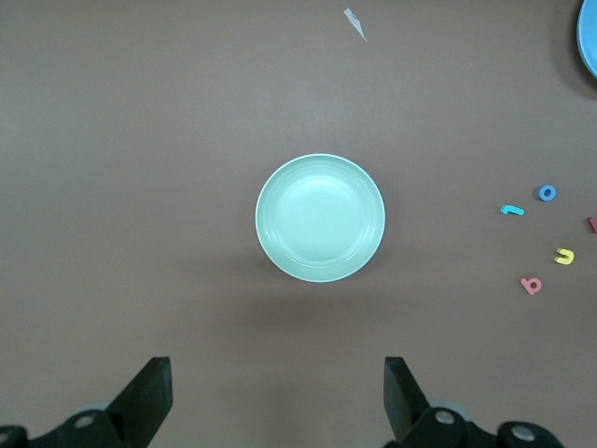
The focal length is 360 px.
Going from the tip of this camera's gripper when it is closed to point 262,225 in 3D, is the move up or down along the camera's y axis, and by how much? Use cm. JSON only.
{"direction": "up", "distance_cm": 6.6}

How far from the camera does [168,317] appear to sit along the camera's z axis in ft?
1.986

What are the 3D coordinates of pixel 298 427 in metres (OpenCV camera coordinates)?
(-0.006, 0.348, 0.629)

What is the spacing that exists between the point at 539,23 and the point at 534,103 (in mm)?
111

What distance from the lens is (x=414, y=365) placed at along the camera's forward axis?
607 mm

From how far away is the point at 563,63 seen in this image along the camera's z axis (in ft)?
1.745

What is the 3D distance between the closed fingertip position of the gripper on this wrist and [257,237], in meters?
0.395

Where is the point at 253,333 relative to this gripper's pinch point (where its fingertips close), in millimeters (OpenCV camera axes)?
(-70, 115, 441)

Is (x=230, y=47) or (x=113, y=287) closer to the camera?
(x=230, y=47)

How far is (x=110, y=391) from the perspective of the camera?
2.058 ft

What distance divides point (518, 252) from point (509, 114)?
0.216m

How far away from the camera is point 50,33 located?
21.39 inches

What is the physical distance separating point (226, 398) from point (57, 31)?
64.4cm

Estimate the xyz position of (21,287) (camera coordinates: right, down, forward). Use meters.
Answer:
(-0.471, 0.101, 0.604)

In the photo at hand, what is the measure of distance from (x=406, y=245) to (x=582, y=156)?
30.1 cm

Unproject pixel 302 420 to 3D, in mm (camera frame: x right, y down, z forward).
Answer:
(2, 335, 627)

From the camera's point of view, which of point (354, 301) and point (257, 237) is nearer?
point (257, 237)

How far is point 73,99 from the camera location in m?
0.557

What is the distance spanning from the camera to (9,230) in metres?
0.589

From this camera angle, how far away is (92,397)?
2.065 feet

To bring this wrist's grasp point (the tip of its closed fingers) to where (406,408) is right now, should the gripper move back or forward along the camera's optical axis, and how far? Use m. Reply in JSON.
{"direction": "back", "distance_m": 0.048}

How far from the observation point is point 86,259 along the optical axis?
0.594 m

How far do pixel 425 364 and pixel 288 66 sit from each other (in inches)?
20.82

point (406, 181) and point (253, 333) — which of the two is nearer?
point (406, 181)

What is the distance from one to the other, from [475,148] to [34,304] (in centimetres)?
76.5
